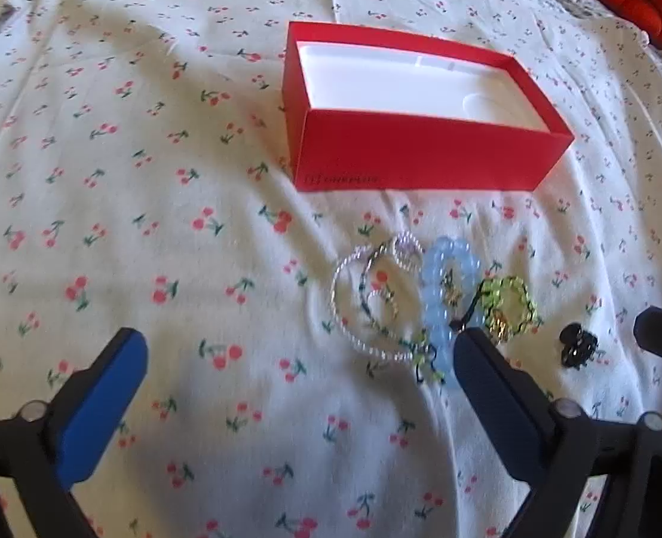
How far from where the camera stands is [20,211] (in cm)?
15.9

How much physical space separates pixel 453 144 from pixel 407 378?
12.2cm

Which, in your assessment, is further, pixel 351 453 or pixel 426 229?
pixel 426 229

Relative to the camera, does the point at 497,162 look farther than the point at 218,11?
No

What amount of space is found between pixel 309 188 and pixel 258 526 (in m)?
0.17

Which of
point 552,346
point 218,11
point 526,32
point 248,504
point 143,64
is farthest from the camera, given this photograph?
point 526,32

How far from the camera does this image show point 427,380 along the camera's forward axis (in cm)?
16.6

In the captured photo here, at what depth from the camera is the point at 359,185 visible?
201 millimetres

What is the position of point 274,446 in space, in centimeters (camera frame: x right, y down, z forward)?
(-2.2, 7.4, 14.0)

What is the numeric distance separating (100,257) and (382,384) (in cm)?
15.0

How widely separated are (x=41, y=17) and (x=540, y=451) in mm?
503

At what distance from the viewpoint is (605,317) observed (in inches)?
7.72

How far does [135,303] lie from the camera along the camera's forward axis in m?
0.15

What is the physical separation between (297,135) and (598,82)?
426mm

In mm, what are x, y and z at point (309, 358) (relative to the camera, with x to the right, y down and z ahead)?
(-9, 40, 161)

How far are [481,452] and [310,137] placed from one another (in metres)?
0.17

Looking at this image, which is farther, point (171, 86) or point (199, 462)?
point (171, 86)

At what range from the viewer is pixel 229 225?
7.04 inches

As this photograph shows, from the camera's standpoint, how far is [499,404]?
0.277 ft

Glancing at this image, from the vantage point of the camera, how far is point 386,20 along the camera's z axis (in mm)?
292

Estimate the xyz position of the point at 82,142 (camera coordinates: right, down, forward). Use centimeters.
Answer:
(-15.7, -7.7, 18.3)

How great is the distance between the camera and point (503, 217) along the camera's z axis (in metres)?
0.22

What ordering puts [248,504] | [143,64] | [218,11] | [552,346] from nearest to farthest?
[248,504]
[552,346]
[143,64]
[218,11]
